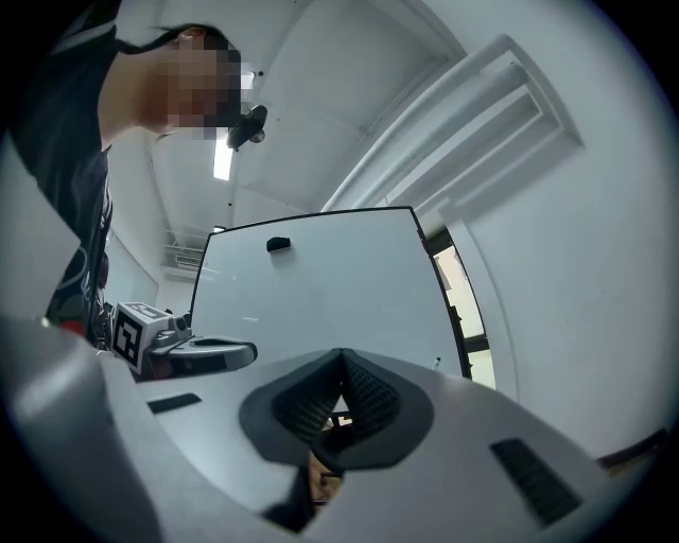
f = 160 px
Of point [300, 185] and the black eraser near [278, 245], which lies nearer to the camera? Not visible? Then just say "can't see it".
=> black eraser near [278, 245]
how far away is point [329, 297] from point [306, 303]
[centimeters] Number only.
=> 9.8
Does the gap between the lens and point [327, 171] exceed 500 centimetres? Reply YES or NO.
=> NO
